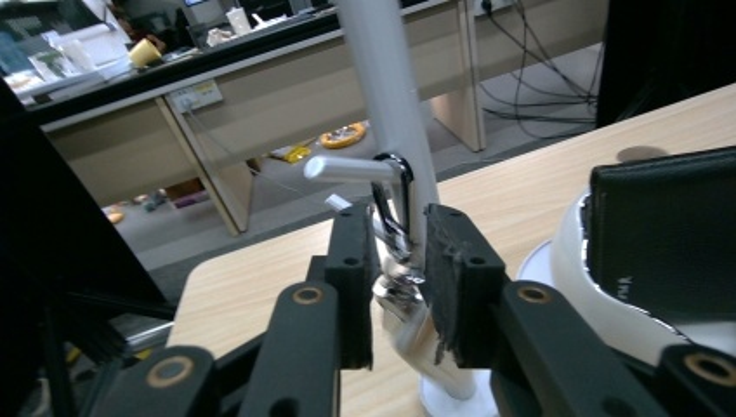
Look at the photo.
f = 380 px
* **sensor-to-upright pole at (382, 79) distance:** 13.1 cm
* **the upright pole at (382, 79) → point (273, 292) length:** 31.1 cm
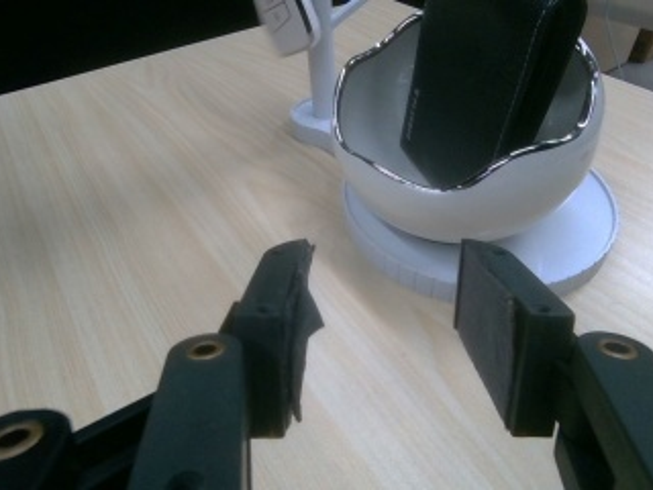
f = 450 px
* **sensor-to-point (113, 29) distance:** 58.7 cm
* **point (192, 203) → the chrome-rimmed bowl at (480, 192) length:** 19.7 cm
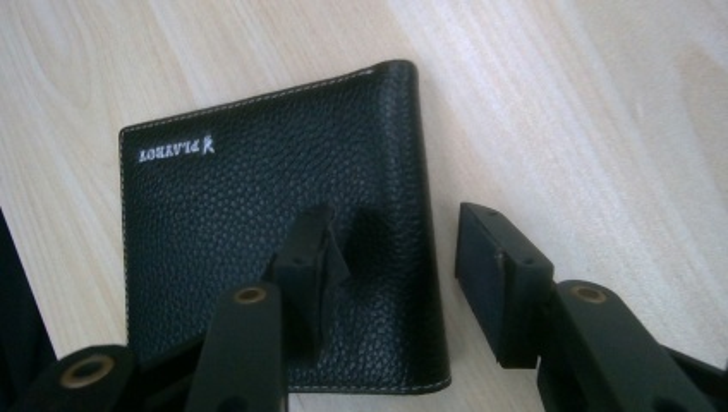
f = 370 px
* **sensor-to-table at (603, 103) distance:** 11.0 cm
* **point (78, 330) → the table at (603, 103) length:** 21.5 cm
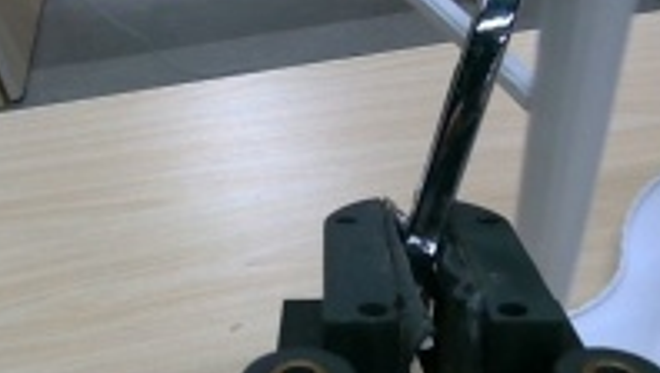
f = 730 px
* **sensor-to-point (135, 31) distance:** 185.5 cm
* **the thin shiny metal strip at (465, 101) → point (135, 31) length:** 187.1 cm
